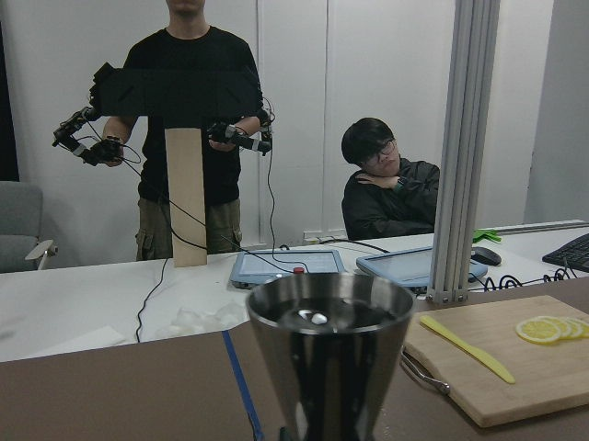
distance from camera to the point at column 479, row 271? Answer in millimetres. Looks like 1121 mm.
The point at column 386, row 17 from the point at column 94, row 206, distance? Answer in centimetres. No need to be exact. Around 205 cm, point to point.
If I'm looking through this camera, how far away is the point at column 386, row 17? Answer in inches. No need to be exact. 103 in from the camera.
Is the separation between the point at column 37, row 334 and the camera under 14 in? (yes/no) No.
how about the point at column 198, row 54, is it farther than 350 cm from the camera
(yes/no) No.
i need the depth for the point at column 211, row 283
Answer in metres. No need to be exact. 1.12 m.
